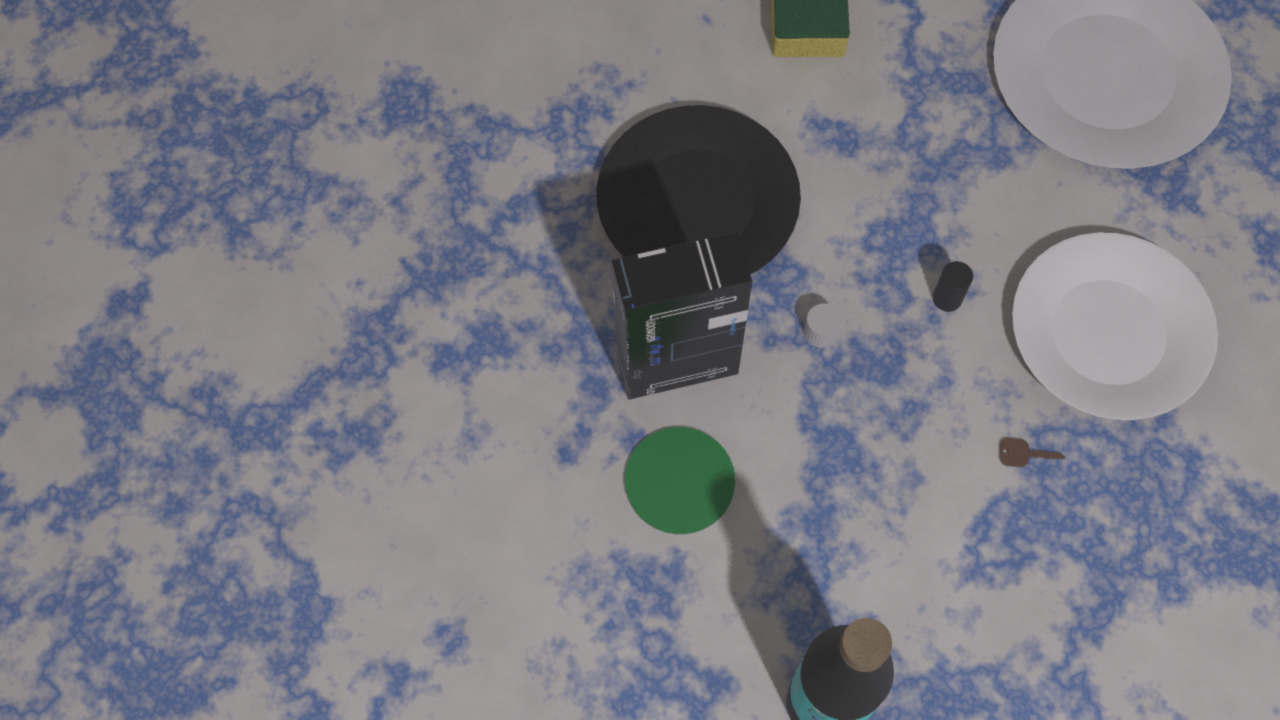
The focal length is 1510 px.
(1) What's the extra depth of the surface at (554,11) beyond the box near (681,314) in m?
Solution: 0.28 m
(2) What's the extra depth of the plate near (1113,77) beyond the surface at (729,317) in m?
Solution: 0.21 m
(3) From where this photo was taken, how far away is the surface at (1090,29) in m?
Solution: 1.34 m
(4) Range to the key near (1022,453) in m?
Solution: 1.20 m
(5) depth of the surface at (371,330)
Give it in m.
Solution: 1.25 m
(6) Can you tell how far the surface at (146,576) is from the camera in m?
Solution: 1.17 m
